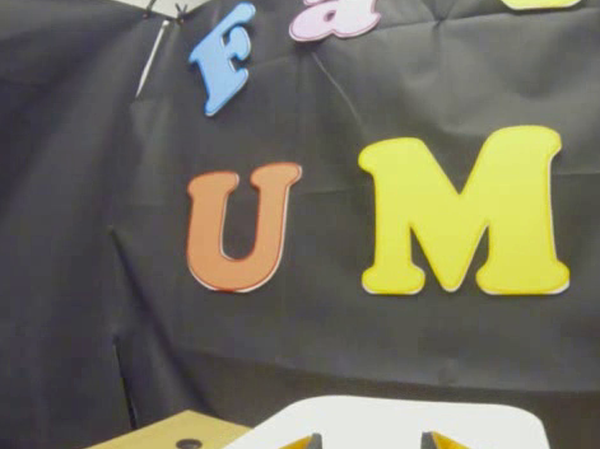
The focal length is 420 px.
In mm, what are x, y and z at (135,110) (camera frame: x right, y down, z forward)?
(-548, -425, 1205)

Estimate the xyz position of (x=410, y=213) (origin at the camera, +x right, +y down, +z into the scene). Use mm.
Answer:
(186, -24, 670)

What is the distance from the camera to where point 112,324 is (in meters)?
1.060

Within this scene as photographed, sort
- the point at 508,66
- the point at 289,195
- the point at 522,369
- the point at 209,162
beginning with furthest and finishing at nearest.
1. the point at 209,162
2. the point at 289,195
3. the point at 508,66
4. the point at 522,369

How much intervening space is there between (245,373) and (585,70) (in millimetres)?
945

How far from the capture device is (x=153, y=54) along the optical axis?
4.146 feet

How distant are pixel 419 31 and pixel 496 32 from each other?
0.157 m

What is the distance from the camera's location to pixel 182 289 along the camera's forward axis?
37.63 inches

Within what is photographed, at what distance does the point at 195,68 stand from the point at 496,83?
0.843 m

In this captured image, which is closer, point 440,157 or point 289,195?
point 440,157

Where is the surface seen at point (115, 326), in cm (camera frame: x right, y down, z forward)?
(-56.1, 31.9, 108.4)

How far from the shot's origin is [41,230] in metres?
0.973

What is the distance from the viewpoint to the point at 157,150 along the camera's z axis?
3.631ft

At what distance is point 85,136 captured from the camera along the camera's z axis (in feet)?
3.587

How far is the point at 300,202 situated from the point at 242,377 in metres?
0.442

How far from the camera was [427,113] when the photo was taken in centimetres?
67.2

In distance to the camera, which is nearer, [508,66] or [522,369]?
[522,369]

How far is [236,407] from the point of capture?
2.738 feet

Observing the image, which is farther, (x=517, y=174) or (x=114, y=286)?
(x=114, y=286)

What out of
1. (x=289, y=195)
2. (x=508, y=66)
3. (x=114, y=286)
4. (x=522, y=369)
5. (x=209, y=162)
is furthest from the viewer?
(x=114, y=286)

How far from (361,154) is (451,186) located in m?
0.188

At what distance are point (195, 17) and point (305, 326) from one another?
1.170 meters

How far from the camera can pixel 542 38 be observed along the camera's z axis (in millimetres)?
561
